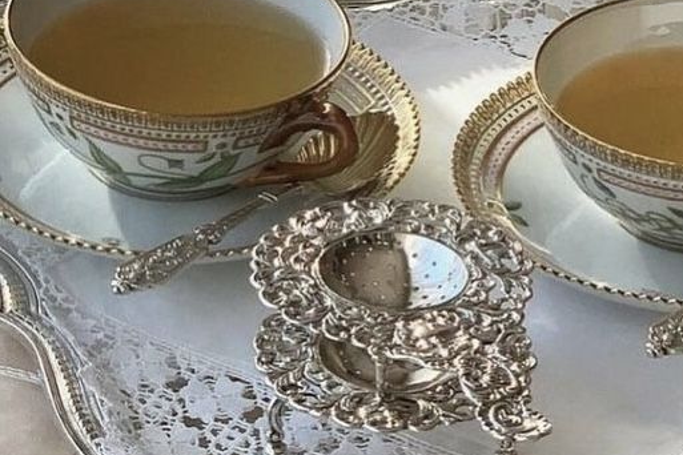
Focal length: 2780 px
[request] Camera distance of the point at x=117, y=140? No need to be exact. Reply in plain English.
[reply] It's 75 centimetres away.
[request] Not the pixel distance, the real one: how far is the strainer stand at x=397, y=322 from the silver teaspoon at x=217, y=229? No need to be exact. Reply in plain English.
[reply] My estimate is 8 centimetres.
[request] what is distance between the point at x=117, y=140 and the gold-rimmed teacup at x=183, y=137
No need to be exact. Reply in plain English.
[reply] About 2 centimetres apart.
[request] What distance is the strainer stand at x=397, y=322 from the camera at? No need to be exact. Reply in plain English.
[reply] I'd say 70 centimetres.
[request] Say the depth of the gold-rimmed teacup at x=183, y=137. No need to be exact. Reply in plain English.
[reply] I'd estimate 75 centimetres.
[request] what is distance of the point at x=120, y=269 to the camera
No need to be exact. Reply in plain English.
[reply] Estimated at 74 centimetres.
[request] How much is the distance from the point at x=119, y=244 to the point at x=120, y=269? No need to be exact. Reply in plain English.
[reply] 2 centimetres or so.
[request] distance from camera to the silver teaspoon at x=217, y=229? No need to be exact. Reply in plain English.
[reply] Approximately 76 centimetres.
